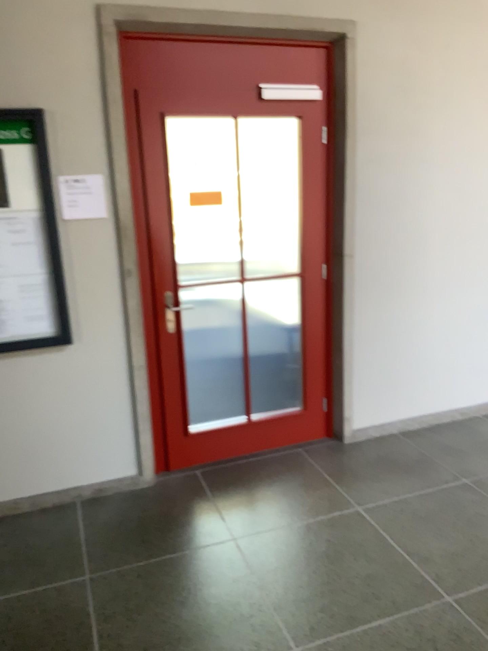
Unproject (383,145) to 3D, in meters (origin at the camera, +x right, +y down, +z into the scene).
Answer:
(0.83, -1.03, 3.24)

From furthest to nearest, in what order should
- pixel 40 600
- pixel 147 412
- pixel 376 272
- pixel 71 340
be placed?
pixel 376 272 > pixel 147 412 > pixel 71 340 > pixel 40 600

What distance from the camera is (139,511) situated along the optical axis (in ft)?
9.24

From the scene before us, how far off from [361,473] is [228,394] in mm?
890

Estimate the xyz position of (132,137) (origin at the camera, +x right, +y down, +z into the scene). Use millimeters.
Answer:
(-557, -910, 2752)

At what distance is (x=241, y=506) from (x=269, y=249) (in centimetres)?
144

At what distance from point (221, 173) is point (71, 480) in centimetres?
187

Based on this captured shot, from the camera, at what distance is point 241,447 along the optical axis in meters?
3.38

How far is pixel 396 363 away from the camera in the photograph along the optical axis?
3617mm

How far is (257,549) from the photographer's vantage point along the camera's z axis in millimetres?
2508

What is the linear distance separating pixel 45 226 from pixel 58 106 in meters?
0.56

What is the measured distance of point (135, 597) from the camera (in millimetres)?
2240

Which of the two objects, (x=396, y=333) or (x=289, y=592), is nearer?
(x=289, y=592)

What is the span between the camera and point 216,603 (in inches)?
86.5

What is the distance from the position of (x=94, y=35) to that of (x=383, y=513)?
2.71m

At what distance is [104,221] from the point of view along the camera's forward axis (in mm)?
2773

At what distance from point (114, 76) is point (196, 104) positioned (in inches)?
16.7

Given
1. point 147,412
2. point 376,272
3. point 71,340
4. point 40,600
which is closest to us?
point 40,600

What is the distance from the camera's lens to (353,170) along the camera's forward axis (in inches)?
126

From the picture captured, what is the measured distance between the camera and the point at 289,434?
11.5ft

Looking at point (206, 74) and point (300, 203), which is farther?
point (300, 203)

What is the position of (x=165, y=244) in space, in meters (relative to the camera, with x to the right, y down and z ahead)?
(-0.42, -0.40, 2.93)

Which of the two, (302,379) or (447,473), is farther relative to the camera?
(302,379)
